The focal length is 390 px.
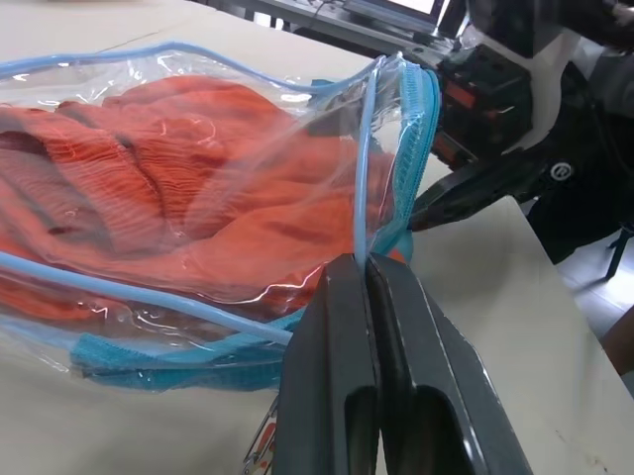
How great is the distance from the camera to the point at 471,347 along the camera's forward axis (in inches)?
2.57

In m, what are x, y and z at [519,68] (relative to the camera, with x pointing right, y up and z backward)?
(0.092, 0.077, -0.174)

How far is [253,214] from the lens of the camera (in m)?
0.147

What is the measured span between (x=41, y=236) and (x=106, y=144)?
0.048 metres

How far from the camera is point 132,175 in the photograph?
153 mm

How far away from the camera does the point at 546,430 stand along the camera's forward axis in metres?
0.165

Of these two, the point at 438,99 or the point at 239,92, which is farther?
the point at 239,92

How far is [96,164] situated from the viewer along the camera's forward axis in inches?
6.03

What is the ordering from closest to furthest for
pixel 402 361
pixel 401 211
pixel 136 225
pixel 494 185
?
pixel 402 361, pixel 401 211, pixel 136 225, pixel 494 185

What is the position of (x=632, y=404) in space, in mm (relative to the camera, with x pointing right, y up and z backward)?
(157, -82, -192)

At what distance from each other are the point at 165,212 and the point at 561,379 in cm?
20.1

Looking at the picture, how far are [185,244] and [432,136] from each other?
9.0 cm

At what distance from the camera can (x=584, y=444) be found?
165 millimetres

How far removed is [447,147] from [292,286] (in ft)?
0.454

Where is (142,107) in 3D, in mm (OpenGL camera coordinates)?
(-85, 65, -189)

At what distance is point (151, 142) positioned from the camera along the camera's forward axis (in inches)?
6.58

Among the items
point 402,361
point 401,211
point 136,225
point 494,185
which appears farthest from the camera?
point 494,185

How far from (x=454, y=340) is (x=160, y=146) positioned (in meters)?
0.147

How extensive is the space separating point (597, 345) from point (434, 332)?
0.217 m

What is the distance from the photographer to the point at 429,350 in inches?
2.45

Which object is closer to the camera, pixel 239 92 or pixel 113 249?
pixel 113 249

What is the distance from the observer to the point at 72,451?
11.1 centimetres
